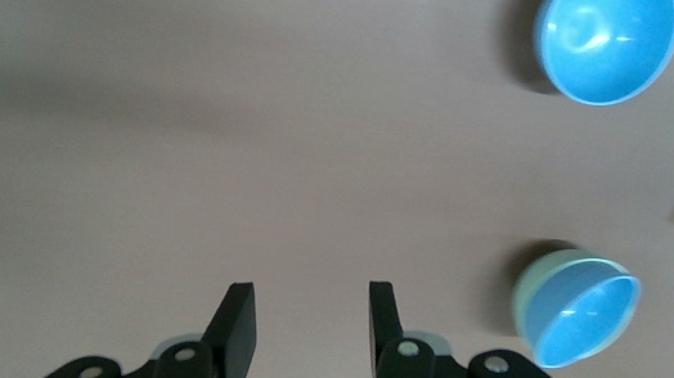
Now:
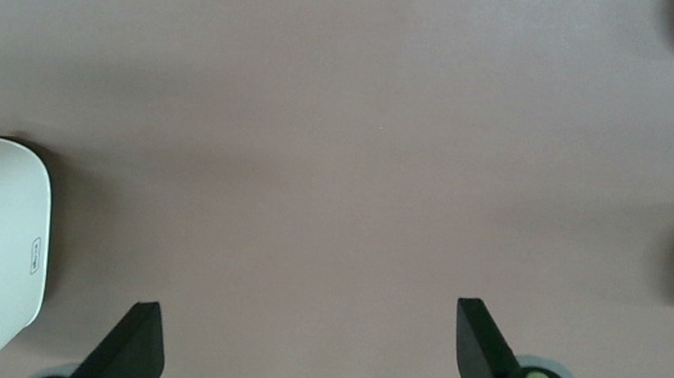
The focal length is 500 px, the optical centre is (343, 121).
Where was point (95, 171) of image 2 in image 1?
out of view
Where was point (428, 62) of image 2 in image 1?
[227, 73]
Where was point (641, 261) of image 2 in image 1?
[461, 291]
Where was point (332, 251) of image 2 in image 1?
[116, 282]
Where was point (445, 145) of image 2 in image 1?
[248, 169]
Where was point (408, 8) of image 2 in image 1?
[200, 8]
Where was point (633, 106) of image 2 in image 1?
[460, 133]
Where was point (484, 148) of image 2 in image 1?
[293, 173]
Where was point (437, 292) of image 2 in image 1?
hidden
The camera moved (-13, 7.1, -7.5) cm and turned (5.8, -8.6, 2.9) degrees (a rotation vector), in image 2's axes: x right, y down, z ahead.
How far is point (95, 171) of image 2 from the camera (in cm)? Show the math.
In image 1: out of view, so can't triangulate
Estimated depth ≈ 55.9 cm
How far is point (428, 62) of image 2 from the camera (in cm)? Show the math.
In image 1: (227, 73)
Lens distortion: small
Corrected for the turn = (227, 73) rotated by (-5.8, 8.6, -2.9) degrees = (303, 128)
Disparity in x = 303 − 428 = -125 px
Pixels from centre = 303 − 343 = -40 px
Depth = (focal length × move right − pixels from centre × move ahead) / disparity = (500 × (-13) − (-40) × (-7.5)) / (-125) = (-6500 − 300) / (-125) = -6800 / (-125) = 54.4 cm
